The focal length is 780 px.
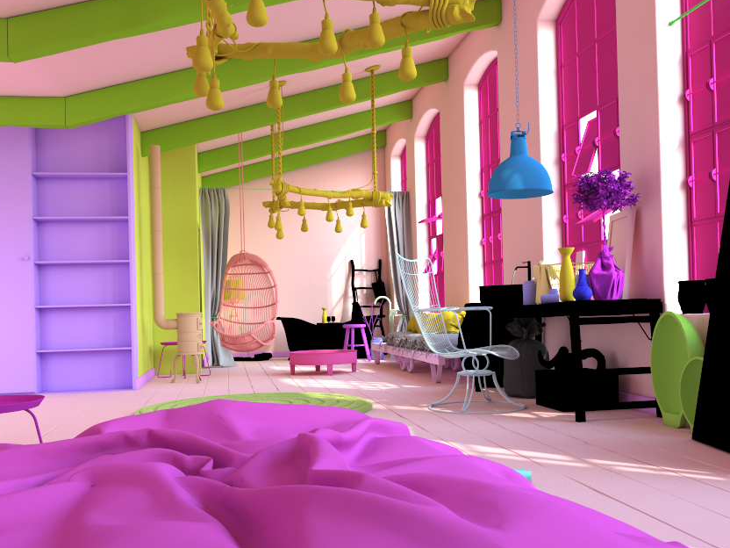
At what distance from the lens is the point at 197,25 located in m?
6.80

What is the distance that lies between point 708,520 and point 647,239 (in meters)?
3.18

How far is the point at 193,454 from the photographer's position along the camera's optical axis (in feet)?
6.79

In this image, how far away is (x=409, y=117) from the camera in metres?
12.4

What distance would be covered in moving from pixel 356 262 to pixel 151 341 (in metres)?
5.02

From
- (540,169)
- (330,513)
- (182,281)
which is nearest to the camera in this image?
(330,513)

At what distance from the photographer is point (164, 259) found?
10606mm

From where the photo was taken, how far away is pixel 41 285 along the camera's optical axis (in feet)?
27.7

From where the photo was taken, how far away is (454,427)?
5.12m

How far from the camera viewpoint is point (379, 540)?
130cm

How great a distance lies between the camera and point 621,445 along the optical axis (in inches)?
168

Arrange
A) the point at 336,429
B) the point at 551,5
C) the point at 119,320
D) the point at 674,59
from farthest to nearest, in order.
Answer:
1. the point at 119,320
2. the point at 551,5
3. the point at 674,59
4. the point at 336,429

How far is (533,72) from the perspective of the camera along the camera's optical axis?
7.60 metres

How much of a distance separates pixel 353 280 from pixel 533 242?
6.82m

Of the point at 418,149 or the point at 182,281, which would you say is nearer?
the point at 182,281

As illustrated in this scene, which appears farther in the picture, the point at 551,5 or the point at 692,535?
the point at 551,5

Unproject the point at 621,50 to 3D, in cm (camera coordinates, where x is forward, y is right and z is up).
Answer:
(594, 194, 168)

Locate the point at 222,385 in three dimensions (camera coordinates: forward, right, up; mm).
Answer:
(8726, -1607, -1252)

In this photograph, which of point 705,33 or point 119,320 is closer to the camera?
point 705,33

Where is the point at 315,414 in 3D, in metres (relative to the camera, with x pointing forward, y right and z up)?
(2.63, -0.17, -0.48)

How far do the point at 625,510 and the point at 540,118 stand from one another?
5.22 meters

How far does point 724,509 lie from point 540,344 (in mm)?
3897

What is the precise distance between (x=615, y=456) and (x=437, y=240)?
317 inches
